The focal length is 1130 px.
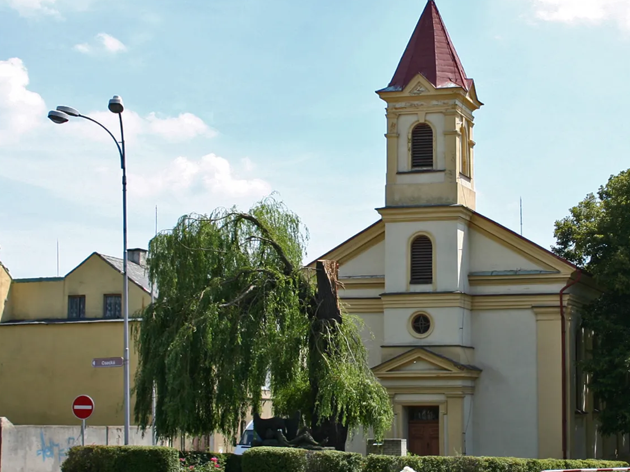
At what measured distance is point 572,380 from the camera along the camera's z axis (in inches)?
1613

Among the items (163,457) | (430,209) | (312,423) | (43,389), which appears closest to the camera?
(163,457)

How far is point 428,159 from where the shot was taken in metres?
40.9

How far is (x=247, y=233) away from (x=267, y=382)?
434 cm

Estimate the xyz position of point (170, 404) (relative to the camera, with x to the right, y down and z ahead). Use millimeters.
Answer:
(-3808, 4437, 29715)

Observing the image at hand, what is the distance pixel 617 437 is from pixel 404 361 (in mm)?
12012

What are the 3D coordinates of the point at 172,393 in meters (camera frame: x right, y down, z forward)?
(-3.76, 4.16, 29.82)

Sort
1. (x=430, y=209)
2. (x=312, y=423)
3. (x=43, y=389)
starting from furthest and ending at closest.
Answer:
(x=43, y=389) → (x=430, y=209) → (x=312, y=423)

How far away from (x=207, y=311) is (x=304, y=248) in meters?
3.99

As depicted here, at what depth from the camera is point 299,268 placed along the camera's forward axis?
32.4 metres

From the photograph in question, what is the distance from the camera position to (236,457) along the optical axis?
3170 cm

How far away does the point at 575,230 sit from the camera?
151 ft

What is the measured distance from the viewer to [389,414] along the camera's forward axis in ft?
103

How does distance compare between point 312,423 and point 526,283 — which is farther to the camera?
point 526,283

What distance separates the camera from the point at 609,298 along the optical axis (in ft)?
134

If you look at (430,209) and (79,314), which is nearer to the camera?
(430,209)

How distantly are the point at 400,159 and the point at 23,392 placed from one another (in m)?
19.5

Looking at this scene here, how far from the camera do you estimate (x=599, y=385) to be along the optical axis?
129ft

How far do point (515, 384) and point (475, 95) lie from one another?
10.9 m

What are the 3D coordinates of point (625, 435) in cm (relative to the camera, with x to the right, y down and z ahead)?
(1320, 849, 4760)

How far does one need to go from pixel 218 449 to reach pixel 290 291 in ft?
64.6

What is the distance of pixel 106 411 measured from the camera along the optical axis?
47.1 m

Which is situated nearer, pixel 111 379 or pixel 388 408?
pixel 388 408
